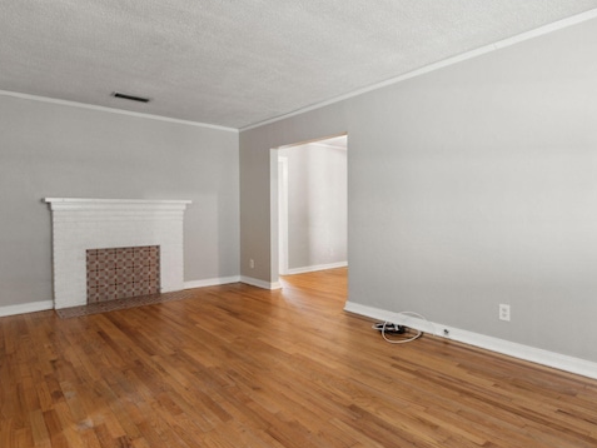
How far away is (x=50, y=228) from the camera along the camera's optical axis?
4.81m

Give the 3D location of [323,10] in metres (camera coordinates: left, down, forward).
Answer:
(-0.17, -1.44, 2.52)

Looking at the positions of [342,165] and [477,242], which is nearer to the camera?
[477,242]

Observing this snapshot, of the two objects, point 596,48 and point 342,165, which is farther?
point 342,165

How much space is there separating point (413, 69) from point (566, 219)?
1.90 metres

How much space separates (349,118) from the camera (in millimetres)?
4216

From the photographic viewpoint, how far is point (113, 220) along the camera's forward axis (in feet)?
16.8

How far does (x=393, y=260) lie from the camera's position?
377 cm

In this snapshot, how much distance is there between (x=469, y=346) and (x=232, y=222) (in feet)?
13.6

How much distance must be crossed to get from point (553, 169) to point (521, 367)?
1461 mm

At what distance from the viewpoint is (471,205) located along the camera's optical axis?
3.09 m

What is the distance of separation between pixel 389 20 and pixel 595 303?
2418 mm

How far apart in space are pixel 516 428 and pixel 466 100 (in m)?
2.46

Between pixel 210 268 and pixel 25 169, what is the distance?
2607 mm

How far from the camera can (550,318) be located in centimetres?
263

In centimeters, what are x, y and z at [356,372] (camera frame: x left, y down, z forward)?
(-42, 106, 269)

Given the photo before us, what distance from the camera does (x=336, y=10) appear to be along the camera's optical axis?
251 cm

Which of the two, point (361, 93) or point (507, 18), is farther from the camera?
point (361, 93)

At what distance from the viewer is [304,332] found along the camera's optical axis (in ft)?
11.8

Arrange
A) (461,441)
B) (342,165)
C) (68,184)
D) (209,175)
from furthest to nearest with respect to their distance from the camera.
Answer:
(342,165) > (209,175) > (68,184) > (461,441)

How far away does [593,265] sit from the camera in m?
2.41

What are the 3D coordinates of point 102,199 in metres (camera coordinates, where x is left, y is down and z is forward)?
(2.47, -0.31, 5.05)

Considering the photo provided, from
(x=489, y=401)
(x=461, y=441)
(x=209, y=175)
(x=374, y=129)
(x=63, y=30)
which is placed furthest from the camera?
(x=209, y=175)
